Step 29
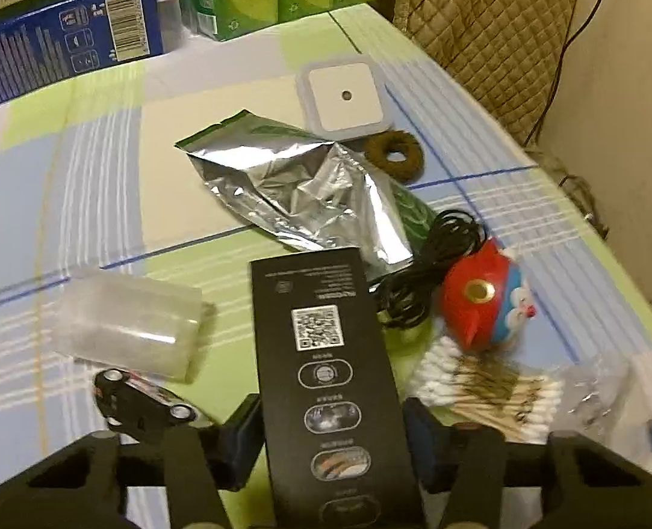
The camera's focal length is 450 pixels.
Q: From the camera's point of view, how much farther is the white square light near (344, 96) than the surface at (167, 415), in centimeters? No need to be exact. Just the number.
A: 14
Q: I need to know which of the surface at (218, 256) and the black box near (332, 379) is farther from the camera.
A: surface at (218, 256)
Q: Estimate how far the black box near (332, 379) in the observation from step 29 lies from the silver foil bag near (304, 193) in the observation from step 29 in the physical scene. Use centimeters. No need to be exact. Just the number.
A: 15
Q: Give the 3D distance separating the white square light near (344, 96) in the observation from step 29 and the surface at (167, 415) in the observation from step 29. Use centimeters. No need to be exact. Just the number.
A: 25
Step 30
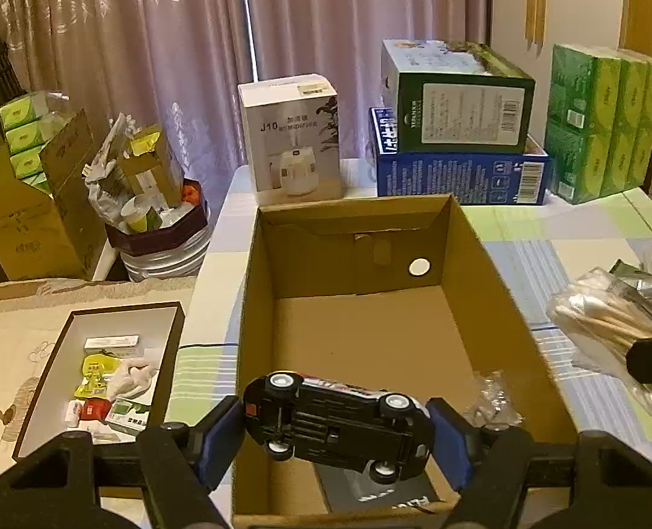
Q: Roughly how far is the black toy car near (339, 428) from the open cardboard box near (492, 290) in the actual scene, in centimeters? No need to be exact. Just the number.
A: 27
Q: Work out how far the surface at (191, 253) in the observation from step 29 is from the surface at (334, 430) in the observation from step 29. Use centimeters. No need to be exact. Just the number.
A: 18
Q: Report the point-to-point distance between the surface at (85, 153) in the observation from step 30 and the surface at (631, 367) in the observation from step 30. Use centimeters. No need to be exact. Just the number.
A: 138
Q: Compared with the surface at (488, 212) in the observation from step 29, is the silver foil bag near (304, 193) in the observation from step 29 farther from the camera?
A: No.
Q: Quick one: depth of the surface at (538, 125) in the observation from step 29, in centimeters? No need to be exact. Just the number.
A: 87
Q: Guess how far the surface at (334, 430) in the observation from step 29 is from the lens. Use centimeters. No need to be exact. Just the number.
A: 13
